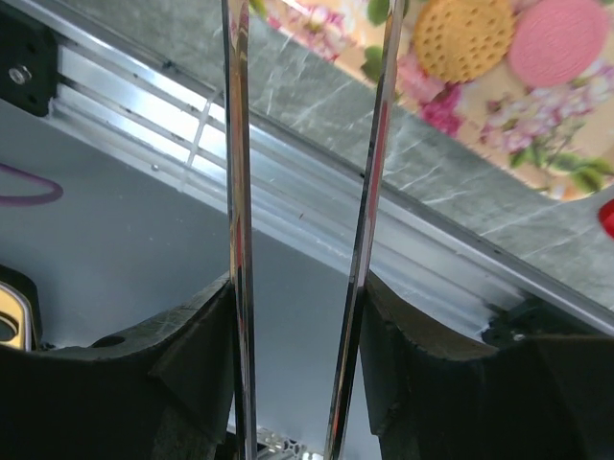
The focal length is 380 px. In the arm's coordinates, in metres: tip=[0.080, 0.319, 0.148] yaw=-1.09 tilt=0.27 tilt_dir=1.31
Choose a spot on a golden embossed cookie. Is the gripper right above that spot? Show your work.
Golden embossed cookie: pixel (461, 35)
Where the gripper would land: (348, 126)
Gap right in the image ≈ 0.058 m
Gap up in the image ≈ 0.061 m
Image right, in the arm's axes = (cos(yaw), sin(yaw)) = (cos(-1.09), sin(-1.09)) = (0.462, -0.887)
Image up, in the arm's axes = (-sin(yaw), cos(yaw)) = (0.887, 0.462)
Move = gap right × image right + gap up × image up = 0.058 × (0.462, -0.887) + 0.061 × (0.887, 0.462) = (0.081, -0.023) m
Goal = tip + move = (0.080, 0.319) + (0.081, -0.023) = (0.161, 0.296) m
Distance to move = √(0.081² + (-0.023)²) = 0.084 m
Lined up (within 0.02 m)? 0.084 ≥ 0.02, so no
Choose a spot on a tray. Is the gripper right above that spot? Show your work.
Tray: pixel (549, 136)
Where the gripper would land: (348, 126)
Gap right in the image ≈ 0.123 m
Gap up in the image ≈ 0.005 m (measured in the arm's xy plane; from this camera angle, the point appears below the landing spot)
Image right, in the arm's axes = (cos(yaw), sin(yaw)) = (cos(-1.09), sin(-1.09)) = (0.462, -0.887)
Image up, in the arm's axes = (-sin(yaw), cos(yaw)) = (0.887, 0.462)
Move = gap right × image right + gap up × image up = 0.123 × (0.462, -0.887) + 0.005 × (0.887, 0.462) = (0.061, -0.107) m
Goal = tip + move = (0.080, 0.319) + (0.061, -0.107) = (0.141, 0.212) m
Distance to move = √(0.061² + (-0.107)²) = 0.123 m
Lined up (within 0.02 m)? 0.123 ≥ 0.02, so no
